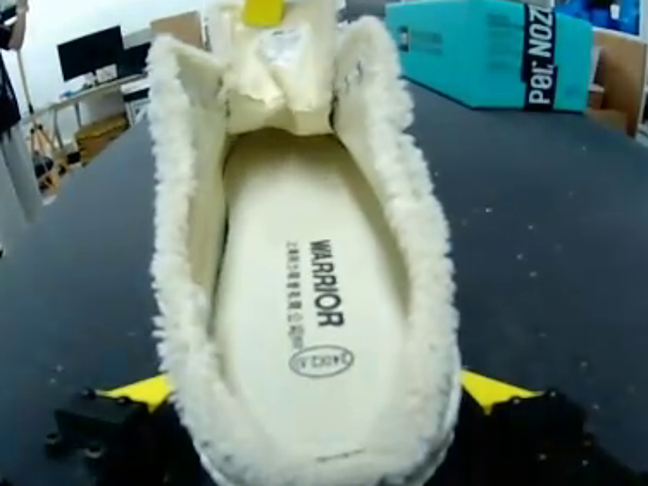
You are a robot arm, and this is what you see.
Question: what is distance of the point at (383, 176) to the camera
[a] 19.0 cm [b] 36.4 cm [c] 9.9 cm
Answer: c

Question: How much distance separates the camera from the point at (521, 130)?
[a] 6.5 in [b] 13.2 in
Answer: b

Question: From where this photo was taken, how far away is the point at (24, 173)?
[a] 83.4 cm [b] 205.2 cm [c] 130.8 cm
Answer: c

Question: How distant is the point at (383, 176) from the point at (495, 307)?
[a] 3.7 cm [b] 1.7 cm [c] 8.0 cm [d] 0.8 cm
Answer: c

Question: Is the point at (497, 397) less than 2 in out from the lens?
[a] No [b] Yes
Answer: a

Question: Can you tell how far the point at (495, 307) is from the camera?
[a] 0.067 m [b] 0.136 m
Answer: b

